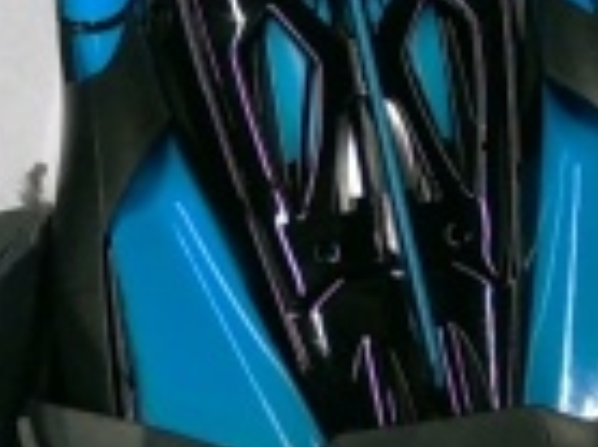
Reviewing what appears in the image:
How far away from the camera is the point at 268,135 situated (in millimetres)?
82

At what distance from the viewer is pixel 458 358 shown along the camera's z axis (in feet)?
0.25

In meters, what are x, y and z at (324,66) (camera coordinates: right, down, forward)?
(0.002, -0.014, 0.084)

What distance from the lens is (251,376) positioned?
7.5cm

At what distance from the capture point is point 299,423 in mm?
73

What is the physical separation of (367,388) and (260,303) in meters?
0.01

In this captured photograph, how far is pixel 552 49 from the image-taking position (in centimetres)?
8.9

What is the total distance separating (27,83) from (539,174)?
0.07 m

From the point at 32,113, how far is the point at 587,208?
76 mm

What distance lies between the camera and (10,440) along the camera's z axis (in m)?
0.08

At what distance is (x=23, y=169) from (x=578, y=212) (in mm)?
73

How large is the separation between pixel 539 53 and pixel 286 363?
0.04m

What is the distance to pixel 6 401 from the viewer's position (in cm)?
7.5

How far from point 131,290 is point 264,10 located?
0.094 feet

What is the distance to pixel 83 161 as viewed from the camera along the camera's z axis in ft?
0.27

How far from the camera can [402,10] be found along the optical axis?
0.282ft

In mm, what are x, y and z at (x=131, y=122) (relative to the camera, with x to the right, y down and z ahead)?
(-15, -9, 84)

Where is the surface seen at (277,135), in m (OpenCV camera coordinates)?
(-0.002, -0.008, 0.082)
